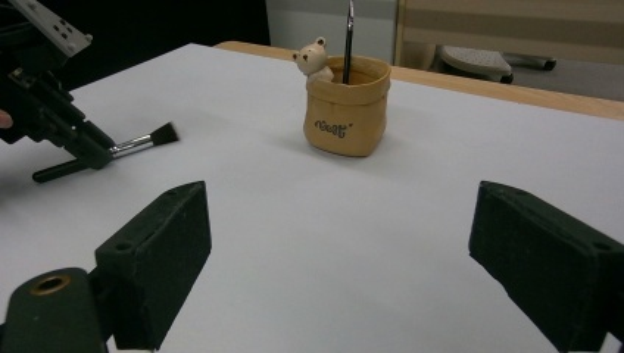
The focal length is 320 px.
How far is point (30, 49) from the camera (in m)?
0.26
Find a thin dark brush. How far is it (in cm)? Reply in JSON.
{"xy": [164, 136], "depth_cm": 36.2}
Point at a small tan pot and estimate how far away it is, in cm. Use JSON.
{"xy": [345, 113], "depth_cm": 28.4}
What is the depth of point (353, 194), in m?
0.28
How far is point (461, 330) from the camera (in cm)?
18.3
